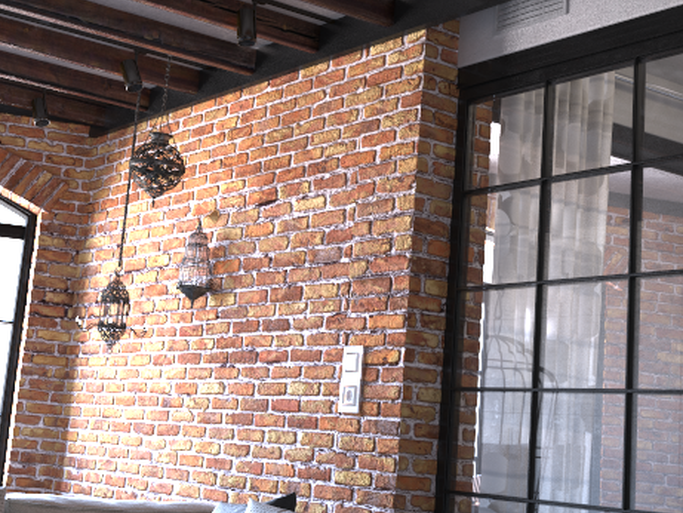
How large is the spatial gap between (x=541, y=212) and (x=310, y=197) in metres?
1.21

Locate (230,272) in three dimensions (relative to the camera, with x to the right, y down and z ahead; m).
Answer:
(-0.51, 0.07, 6.05)

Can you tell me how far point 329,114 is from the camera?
5.60m

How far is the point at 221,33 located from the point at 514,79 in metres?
1.55

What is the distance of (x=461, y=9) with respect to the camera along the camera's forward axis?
4916 millimetres

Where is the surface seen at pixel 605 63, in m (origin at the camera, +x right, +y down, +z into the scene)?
(0.92, -0.68, 4.61)

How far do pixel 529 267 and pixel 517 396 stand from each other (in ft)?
1.51

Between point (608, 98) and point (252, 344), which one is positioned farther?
point (252, 344)

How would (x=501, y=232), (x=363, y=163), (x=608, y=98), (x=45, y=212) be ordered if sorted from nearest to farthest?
(x=608, y=98) → (x=501, y=232) → (x=363, y=163) → (x=45, y=212)

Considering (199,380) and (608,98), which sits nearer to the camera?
(608,98)

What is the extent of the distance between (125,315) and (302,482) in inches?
56.6

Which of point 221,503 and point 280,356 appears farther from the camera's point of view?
point 280,356

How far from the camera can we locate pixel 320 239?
5.51 meters

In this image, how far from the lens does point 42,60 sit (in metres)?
6.53

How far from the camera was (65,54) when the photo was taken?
6.06 m

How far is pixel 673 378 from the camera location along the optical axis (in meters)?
4.21

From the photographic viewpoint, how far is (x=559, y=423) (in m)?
4.56

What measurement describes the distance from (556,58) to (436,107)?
1.84ft

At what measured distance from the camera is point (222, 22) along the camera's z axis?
17.6ft

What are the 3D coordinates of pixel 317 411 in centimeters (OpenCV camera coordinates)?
(-10, 62, 534)

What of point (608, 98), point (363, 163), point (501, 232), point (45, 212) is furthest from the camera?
point (45, 212)

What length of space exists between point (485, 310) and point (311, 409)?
888 mm

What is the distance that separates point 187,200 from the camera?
21.3 feet
